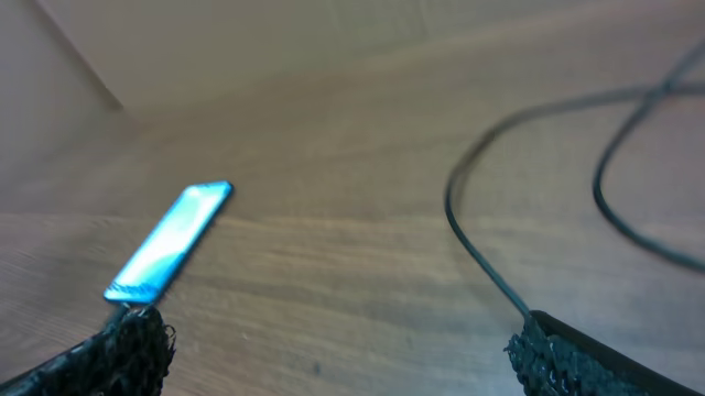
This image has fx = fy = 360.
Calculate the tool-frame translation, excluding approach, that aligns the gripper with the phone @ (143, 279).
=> 20.0 centimeters to the left, 14.5 centimeters down
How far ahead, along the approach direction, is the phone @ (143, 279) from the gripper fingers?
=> Roughly 20.6 centimeters
